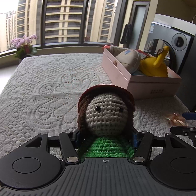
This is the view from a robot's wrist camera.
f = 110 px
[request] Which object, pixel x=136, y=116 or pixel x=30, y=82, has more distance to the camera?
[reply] Pixel x=30, y=82
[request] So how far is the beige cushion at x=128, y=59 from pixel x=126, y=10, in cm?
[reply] About 195.6 centimetres
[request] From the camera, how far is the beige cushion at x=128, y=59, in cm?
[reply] About 27.9 centimetres
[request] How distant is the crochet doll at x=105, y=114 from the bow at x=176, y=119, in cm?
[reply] About 20.7 centimetres
